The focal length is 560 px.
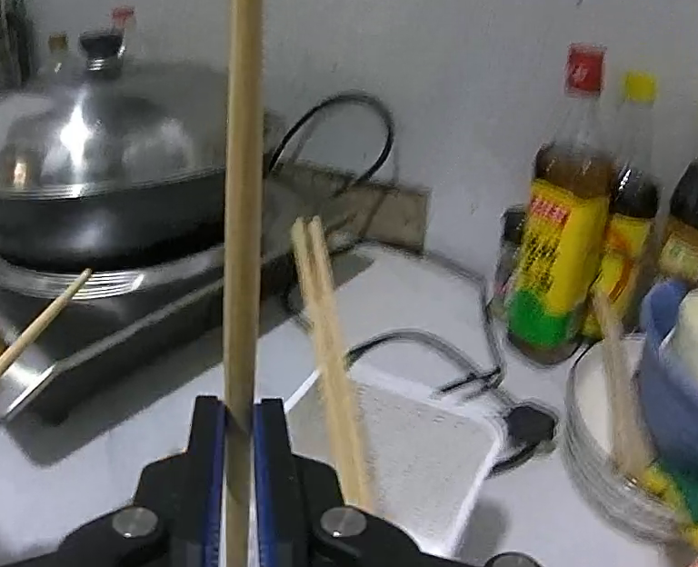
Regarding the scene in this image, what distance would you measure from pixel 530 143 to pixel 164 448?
434 mm

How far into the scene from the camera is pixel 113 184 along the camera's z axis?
363mm

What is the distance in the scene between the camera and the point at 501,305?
52.1cm

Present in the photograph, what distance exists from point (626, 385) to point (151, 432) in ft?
1.151

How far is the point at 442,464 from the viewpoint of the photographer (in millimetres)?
276

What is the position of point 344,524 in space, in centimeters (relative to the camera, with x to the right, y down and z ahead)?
(0.0, 3.7, 8.0)

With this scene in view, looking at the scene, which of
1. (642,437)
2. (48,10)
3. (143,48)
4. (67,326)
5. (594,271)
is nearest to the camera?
(642,437)

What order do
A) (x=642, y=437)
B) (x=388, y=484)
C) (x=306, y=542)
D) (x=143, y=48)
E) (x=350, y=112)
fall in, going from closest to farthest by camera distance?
1. (x=306, y=542)
2. (x=388, y=484)
3. (x=642, y=437)
4. (x=350, y=112)
5. (x=143, y=48)

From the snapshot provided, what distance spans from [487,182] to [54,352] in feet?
1.460

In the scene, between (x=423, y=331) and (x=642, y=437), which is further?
(x=423, y=331)

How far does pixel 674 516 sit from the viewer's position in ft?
0.874

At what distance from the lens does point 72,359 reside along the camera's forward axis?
1.095ft

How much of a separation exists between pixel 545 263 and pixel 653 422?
15.9 centimetres

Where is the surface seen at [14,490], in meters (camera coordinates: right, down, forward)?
(-0.227, 0.150, 0.321)

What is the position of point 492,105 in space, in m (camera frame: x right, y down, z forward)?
(0.150, -0.175, 0.534)

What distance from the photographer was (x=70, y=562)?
6.2 centimetres

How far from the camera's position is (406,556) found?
0.073 m

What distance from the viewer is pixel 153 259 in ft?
1.386

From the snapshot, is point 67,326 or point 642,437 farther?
point 67,326

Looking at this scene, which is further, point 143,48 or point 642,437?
point 143,48

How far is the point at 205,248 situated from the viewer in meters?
0.448

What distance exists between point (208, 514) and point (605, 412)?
0.369 m

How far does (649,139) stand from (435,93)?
23.5 cm
